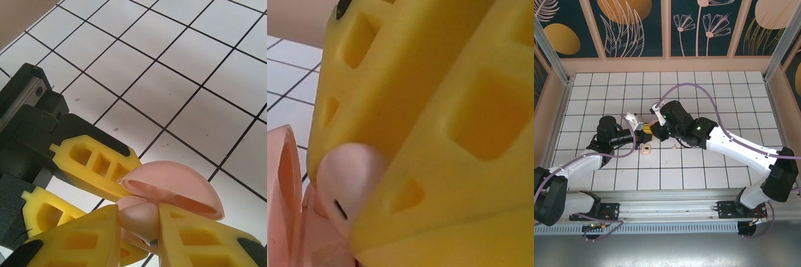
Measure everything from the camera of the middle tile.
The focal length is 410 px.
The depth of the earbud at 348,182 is 6.4 cm.
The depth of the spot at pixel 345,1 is 8.5 cm.
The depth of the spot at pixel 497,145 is 5.4 cm.
